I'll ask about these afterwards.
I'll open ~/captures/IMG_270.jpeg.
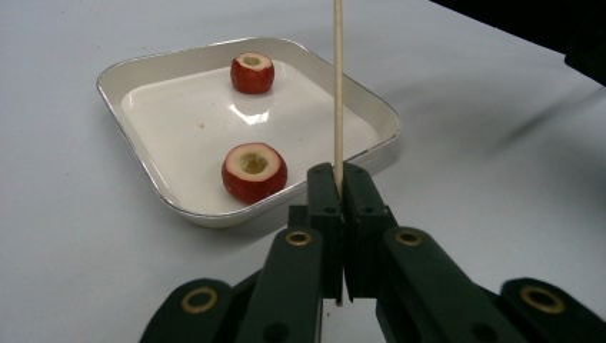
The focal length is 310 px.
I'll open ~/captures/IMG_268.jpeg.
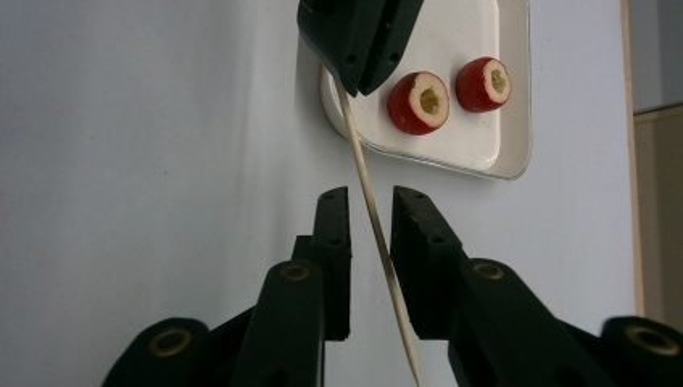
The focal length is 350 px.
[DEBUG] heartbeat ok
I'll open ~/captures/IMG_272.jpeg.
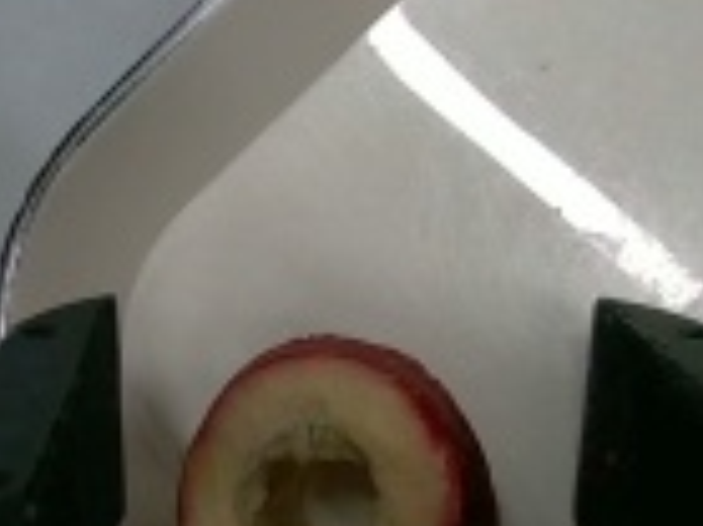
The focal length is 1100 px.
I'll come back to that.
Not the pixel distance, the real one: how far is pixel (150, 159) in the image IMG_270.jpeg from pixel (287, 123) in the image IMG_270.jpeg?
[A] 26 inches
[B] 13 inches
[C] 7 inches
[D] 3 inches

D

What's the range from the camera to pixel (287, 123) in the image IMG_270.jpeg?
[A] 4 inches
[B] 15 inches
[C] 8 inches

C

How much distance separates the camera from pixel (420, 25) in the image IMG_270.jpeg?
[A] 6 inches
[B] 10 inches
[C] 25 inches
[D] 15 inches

D

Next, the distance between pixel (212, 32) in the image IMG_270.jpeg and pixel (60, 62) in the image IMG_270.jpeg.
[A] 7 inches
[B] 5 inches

B

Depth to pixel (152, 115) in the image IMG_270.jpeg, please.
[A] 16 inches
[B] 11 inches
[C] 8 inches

C

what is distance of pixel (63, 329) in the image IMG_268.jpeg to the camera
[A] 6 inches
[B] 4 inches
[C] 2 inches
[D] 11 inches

B

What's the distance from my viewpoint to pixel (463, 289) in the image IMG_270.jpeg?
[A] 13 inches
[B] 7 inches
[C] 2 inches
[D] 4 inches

C

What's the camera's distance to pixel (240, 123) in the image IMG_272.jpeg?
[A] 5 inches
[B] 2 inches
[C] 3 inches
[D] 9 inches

A

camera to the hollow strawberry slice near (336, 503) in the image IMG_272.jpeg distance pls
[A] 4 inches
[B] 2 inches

A

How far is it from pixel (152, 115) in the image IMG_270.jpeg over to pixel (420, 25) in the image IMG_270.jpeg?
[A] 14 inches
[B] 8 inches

A

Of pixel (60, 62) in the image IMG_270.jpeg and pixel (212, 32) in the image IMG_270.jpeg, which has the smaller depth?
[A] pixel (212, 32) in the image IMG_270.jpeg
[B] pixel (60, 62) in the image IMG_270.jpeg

B

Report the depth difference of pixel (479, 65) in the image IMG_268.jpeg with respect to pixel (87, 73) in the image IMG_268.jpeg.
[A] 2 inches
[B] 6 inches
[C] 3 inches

C

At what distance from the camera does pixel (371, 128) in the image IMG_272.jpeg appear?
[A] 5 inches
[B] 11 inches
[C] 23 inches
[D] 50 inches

A

